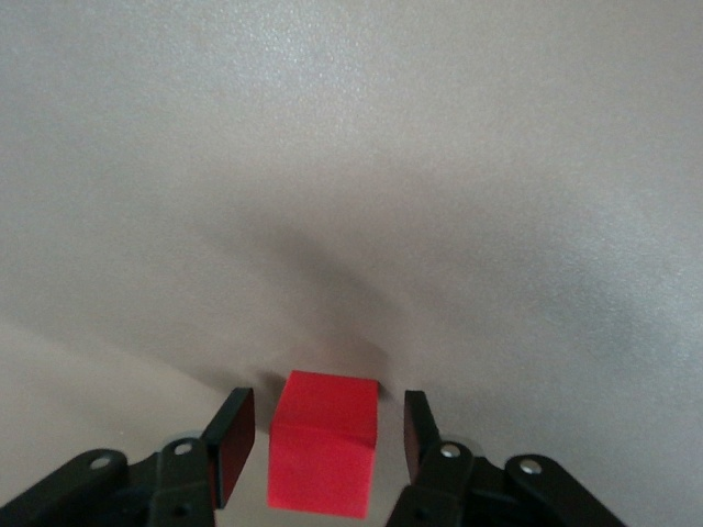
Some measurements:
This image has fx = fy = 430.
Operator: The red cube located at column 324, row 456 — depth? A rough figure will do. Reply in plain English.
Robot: From the viewpoint of this photo, the red cube located at column 324, row 456 is 13 cm away.
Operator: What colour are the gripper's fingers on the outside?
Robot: Black
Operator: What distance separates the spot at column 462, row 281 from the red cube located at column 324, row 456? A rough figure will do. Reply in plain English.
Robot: The estimated distance from the red cube located at column 324, row 456 to the spot at column 462, row 281 is 7 cm.
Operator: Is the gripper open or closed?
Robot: The gripper is open, with its two fingers apart on either side of the block.
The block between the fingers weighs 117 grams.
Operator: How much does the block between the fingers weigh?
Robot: 117 grams
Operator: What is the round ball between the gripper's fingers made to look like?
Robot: It's a block, not a ball
